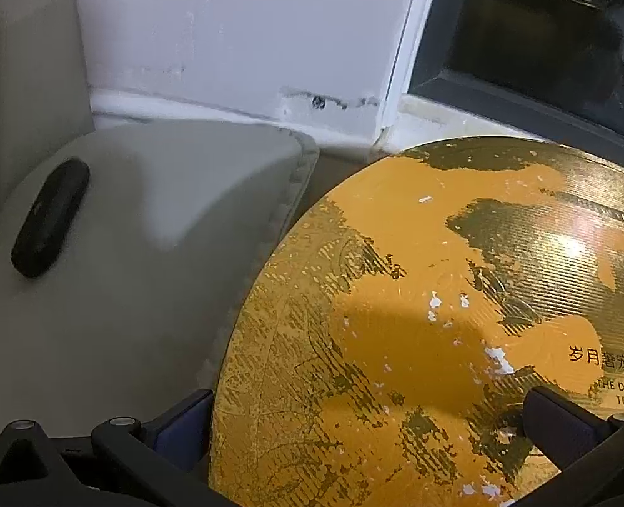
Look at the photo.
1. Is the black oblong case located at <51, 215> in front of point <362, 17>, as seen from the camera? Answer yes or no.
yes
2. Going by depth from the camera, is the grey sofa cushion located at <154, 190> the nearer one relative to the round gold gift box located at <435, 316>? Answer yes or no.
no
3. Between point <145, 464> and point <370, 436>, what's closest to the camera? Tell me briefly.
Should be point <145, 464>.
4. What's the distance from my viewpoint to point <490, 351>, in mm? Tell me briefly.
That's 149 mm.
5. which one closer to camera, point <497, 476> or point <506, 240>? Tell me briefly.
Point <497, 476> is closer.
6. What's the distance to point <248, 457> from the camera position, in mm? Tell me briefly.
I'd estimate 119 mm.
